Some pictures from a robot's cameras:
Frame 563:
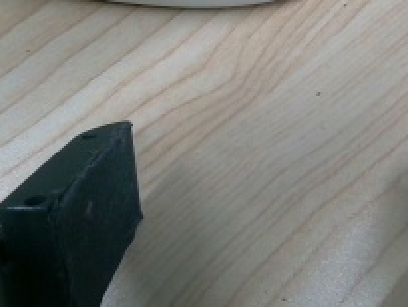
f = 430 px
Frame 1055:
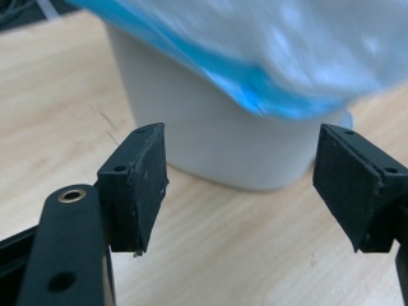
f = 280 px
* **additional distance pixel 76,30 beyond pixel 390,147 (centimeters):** 11.9
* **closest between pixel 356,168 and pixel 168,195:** pixel 356,168
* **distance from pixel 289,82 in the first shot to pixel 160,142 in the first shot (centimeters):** 3.9
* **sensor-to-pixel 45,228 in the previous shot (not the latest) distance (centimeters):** 6.6
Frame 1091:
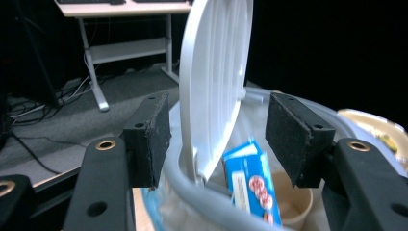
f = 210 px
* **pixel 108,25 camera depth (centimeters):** 187.4
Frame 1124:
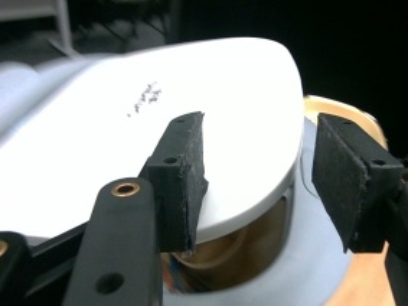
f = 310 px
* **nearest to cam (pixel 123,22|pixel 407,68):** pixel 407,68
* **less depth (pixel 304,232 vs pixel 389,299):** pixel 304,232
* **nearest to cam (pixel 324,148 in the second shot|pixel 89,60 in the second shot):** pixel 324,148 in the second shot
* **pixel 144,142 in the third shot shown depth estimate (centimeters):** 7.8
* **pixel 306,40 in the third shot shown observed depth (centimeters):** 118.6
